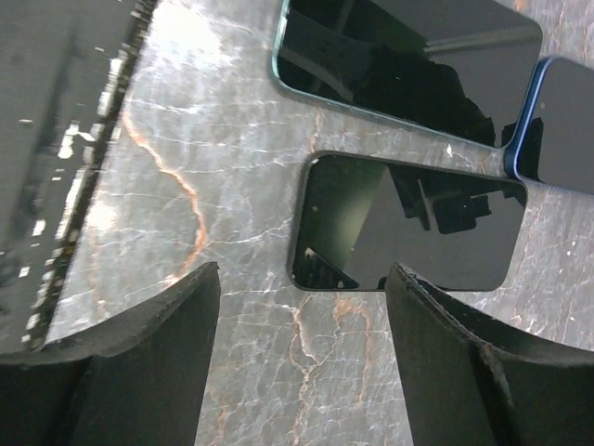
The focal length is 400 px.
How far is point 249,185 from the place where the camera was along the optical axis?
0.625ft

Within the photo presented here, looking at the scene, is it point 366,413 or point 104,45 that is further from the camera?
point 366,413

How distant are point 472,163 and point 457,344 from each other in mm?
174

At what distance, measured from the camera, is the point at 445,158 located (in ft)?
0.73

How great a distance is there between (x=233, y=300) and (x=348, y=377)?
90mm

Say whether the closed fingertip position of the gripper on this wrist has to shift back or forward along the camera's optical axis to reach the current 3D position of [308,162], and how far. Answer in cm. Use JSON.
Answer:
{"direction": "forward", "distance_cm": 4.4}

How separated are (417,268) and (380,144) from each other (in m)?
0.07

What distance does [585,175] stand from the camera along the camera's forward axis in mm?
251

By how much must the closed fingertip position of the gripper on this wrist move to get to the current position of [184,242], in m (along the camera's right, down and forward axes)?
(-0.054, -0.008, 0.038)

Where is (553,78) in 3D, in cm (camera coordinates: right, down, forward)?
(14.5, -8.1, 22.1)

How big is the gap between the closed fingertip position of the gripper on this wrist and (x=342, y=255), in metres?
0.06

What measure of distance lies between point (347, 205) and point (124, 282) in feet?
0.36

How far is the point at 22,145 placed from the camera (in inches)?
6.20

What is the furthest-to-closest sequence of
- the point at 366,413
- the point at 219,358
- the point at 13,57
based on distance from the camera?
1. the point at 366,413
2. the point at 219,358
3. the point at 13,57

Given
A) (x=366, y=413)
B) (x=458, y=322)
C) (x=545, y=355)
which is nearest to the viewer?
(x=545, y=355)

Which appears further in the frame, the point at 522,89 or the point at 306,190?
the point at 522,89

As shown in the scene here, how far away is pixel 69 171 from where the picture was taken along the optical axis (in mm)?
165

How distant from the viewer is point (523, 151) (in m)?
0.23

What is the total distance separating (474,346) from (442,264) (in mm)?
167

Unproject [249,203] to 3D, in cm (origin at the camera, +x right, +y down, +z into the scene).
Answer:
(-2.3, -0.9, 19.3)

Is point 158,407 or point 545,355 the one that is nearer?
point 545,355

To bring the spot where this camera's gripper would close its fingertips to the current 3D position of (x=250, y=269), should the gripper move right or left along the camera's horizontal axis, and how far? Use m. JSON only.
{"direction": "left", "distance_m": 0.026}

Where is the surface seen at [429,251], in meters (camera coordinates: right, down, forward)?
(0.075, 0.016, 0.226)

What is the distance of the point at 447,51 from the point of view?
0.648 ft

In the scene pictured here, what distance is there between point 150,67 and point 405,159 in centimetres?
13.1

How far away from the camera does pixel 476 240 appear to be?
23.6 centimetres

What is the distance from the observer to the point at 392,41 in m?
0.19
